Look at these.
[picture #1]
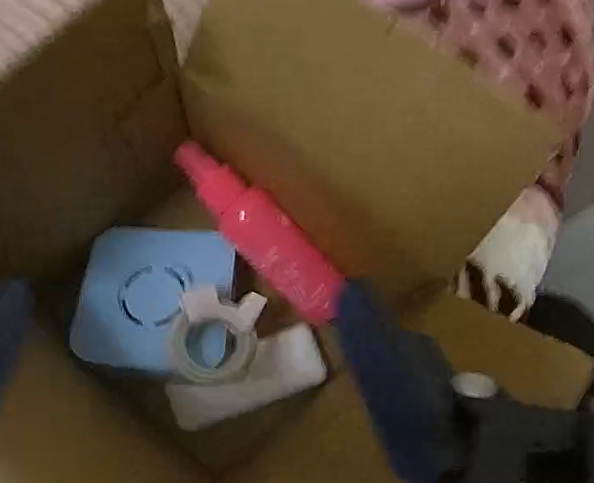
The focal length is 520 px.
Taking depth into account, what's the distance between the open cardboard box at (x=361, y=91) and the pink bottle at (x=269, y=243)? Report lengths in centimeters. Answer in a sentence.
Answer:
That's roughly 10.8 centimetres.
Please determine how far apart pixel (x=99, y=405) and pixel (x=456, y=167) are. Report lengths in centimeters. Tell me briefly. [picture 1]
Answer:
Looks like 18.5 centimetres.
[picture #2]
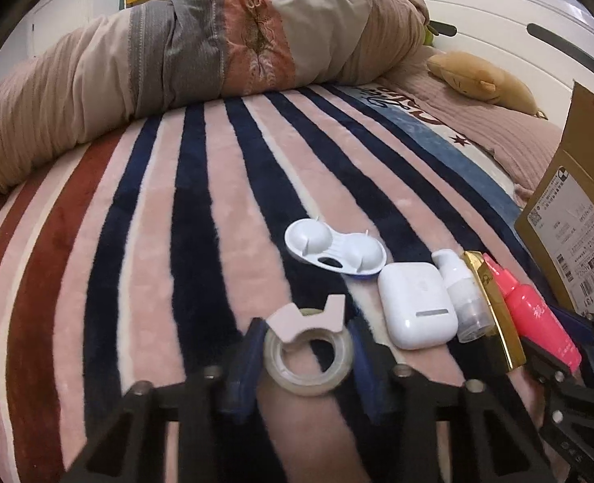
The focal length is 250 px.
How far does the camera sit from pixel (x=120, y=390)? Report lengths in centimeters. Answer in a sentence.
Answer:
That's 8.7 centimetres.
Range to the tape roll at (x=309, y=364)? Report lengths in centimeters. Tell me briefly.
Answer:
Maybe 10.9 centimetres.
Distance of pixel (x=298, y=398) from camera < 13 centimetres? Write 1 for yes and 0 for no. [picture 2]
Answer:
1
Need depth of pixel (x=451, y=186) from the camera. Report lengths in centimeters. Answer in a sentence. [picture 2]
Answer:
I'd say 22.5 centimetres.
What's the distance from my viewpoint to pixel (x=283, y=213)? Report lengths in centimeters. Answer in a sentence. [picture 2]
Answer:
Pixel (x=283, y=213) sits about 17.7 centimetres away.
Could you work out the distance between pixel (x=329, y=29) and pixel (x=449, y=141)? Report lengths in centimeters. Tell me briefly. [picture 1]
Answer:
roughly 6.0 centimetres
